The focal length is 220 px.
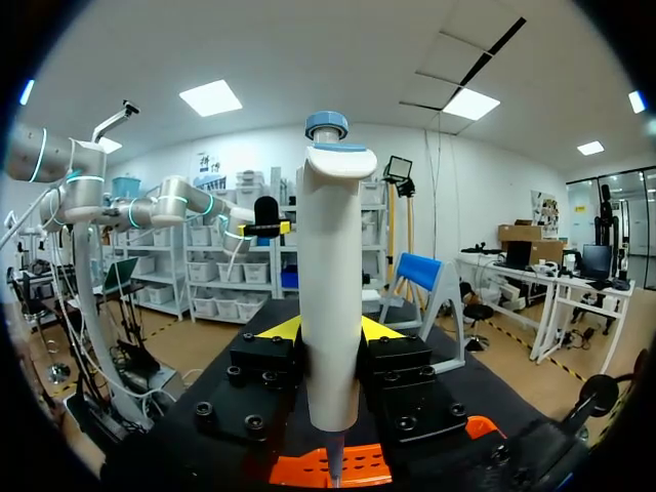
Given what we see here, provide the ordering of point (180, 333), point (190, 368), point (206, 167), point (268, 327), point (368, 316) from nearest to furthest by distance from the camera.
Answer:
point (268, 327) → point (368, 316) → point (190, 368) → point (180, 333) → point (206, 167)

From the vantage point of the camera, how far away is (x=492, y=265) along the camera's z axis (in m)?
1.766

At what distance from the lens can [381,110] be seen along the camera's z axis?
2.332m

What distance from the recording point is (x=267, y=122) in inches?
101.38

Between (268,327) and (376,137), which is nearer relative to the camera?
(268,327)

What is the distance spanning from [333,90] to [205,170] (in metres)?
2.114

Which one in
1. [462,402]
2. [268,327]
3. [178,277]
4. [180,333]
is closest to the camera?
[462,402]

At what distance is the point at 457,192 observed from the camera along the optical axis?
275.2 centimetres

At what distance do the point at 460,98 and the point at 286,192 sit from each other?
2.460 m

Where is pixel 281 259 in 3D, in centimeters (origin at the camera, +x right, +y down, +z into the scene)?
(-60.8, 23.2, 251.4)

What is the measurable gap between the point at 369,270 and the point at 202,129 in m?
3.128

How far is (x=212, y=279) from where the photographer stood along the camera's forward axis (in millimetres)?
2342

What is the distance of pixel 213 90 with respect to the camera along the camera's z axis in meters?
1.620

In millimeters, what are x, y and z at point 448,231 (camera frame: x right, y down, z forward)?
(1643, -129, 2760)

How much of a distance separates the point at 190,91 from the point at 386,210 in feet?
8.274

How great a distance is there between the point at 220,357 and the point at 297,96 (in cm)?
250.9

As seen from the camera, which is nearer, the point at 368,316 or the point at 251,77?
the point at 368,316

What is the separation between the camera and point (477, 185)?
2.756 m

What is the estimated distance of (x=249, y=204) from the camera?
2.264m

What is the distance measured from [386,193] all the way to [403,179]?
0.227m

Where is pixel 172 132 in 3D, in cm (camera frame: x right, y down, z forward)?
(-240.6, -161.8, 228.7)

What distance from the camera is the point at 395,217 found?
269.9 centimetres
